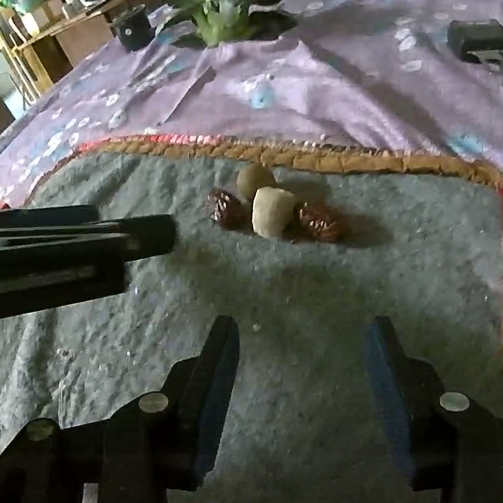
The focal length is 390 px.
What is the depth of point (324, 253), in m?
0.190
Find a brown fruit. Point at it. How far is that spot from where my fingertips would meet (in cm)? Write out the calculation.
Where the fingertips would meet: pixel (300, 337), depth ≈ 12.9 cm
Brown fruit: pixel (322, 222), depth ≈ 18.7 cm
Ahead = object depth − fingertip depth = 18.7 − 12.9 = 5.8 cm
Right of the fingertips ≈ 1.1 cm
Down from the fingertips ≈ -3.9 cm
Total distance = √(ahead² + right² + down²) = √(5.8² + 1.1² + (-3.9)²) = 7.1 cm
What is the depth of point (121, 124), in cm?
36.2
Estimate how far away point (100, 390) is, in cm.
16.8
